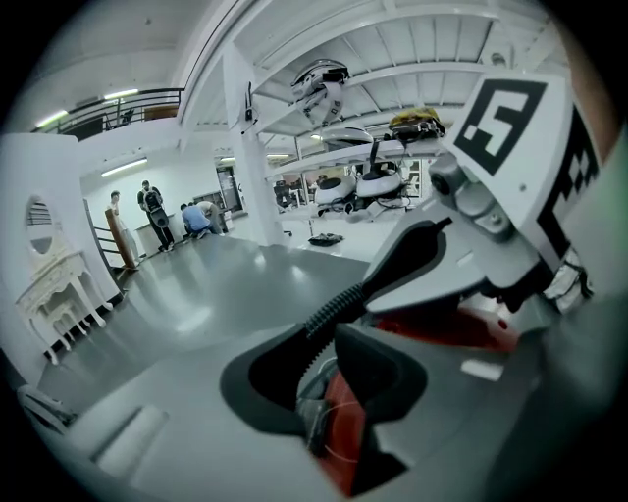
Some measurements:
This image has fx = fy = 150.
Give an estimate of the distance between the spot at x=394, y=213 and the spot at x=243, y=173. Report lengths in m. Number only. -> 1.34
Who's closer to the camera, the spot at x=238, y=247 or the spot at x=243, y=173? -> spot at x=243, y=173
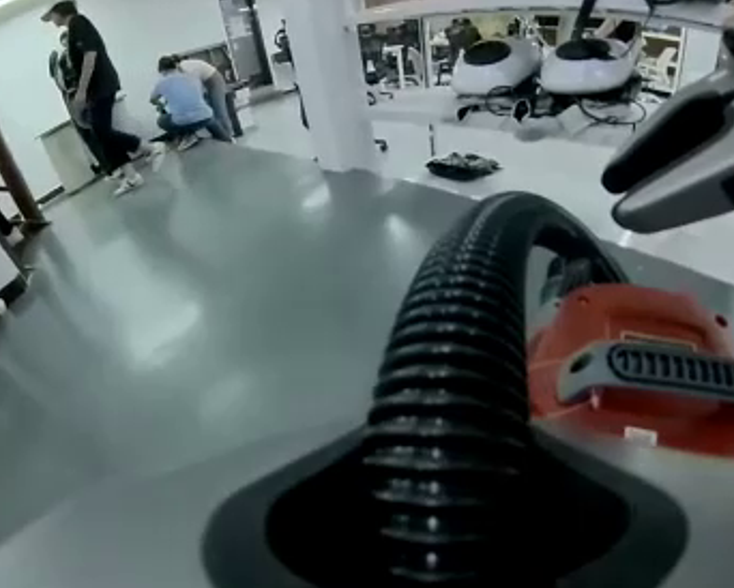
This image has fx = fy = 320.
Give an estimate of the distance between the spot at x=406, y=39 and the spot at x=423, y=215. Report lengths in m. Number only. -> 4.72
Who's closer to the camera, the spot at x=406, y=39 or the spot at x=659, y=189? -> spot at x=659, y=189
